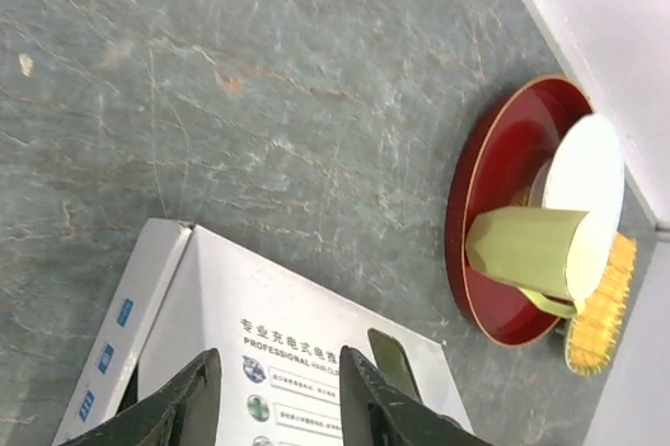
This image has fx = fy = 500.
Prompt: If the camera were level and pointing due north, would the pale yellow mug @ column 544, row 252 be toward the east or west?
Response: east

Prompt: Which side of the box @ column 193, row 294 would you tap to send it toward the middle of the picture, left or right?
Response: left

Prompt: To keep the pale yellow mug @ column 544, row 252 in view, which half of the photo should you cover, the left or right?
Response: left

